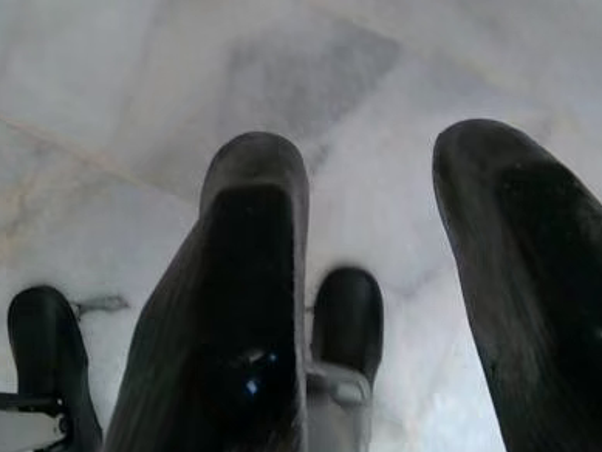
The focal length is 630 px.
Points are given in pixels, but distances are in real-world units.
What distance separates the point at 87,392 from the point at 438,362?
0.355m

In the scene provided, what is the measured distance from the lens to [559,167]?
0.078 meters

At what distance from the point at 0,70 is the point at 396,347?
0.510 m

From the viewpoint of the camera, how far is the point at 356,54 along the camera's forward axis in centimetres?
63.4

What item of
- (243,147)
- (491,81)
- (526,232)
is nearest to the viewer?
(526,232)

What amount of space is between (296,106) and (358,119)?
66 millimetres

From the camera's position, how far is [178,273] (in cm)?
7.6

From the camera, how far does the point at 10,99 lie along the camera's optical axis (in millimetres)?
657

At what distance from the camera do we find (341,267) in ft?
2.107

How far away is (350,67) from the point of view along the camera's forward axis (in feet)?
2.082

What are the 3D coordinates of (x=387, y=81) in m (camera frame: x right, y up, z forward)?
(0.089, 0.149, 0.632)

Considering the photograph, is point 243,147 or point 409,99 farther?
point 409,99

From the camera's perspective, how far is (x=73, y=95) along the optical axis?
653mm

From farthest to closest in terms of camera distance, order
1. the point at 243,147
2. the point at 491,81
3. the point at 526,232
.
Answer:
the point at 491,81, the point at 243,147, the point at 526,232

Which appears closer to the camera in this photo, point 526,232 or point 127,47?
point 526,232

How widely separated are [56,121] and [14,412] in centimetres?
29.4

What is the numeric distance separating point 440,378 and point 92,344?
1.169ft

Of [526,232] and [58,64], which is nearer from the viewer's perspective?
[526,232]

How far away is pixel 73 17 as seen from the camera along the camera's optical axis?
0.651m

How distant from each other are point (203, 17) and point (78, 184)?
22.0 cm

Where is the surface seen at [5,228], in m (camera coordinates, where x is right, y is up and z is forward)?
(-0.312, -0.002, 0.659)

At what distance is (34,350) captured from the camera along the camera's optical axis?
2.057ft

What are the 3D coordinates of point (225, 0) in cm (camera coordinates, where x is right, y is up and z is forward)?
(-8.1, 23.9, 64.3)
